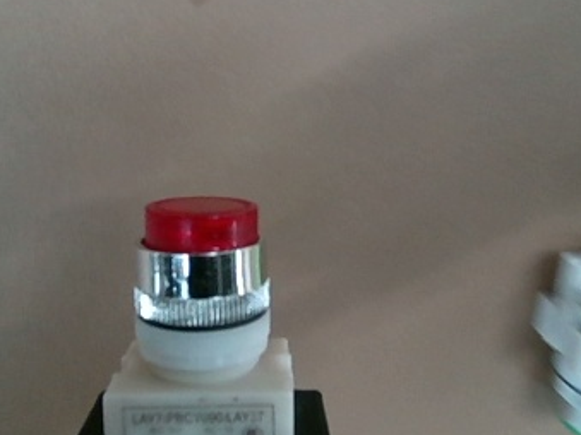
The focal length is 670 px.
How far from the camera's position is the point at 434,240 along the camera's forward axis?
0.221 m

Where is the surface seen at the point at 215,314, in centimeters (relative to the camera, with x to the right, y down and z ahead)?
(-1.5, 1.9, 13.4)

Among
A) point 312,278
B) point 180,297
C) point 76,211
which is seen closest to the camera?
point 180,297

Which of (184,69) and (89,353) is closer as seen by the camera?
(184,69)

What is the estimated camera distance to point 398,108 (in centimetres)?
20.2

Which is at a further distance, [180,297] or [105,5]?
[105,5]

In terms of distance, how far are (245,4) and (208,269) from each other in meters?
0.087

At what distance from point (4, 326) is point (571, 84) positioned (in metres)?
0.194

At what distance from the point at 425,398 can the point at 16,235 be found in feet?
0.497

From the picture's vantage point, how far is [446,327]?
234 mm

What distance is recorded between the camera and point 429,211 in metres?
0.217

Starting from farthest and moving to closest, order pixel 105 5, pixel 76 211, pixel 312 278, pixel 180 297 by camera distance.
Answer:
pixel 312 278 → pixel 76 211 → pixel 105 5 → pixel 180 297

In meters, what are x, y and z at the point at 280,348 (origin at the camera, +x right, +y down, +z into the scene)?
(-0.003, 0.030, 0.154)

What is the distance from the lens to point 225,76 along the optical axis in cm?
19.1

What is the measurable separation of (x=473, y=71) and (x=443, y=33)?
0.051 feet

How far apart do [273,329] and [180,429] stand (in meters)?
0.091

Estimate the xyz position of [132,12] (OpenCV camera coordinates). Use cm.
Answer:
(-4.4, -5.7, 18.0)

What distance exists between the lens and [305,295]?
0.727ft

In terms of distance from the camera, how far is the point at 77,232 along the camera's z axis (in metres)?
0.202

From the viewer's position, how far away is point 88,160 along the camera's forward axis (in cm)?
19.4

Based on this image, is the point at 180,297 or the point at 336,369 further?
the point at 336,369

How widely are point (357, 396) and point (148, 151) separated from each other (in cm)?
11.5

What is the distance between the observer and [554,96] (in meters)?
0.208
